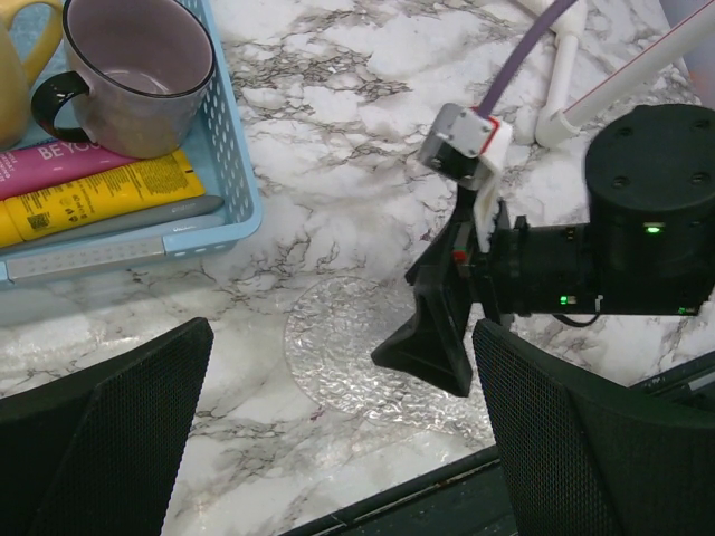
How far is it from the fingertips to the mauve mug seen at x=140, y=72?
approx 12.5 inches
I need the distance between the fingertips and the slim grey stick seen at x=135, y=220.
approx 9.9 inches
Looking down the gripper's axis, how far ahead of the tips is the yellow tube seen at x=106, y=195?
6.4 inches.
How much approach distance remains between the fingertips and the magenta-pink tube seen at x=55, y=169?
6.8 inches in the pointing direction.
Does the magenta-pink tube seen at x=55, y=169 lie left or right of the jaws?
I'd say left.
